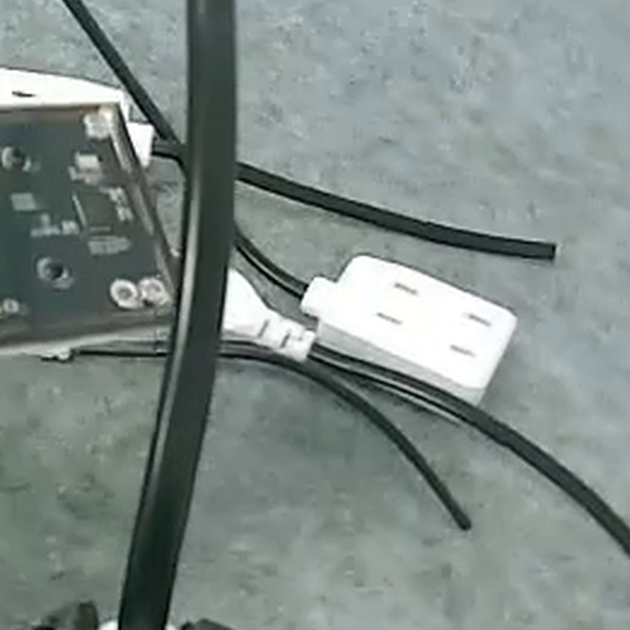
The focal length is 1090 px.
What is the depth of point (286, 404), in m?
0.318
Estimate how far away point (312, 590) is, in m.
0.297
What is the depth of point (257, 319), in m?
0.318
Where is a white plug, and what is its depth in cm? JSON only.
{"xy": [392, 315], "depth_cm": 32.1}
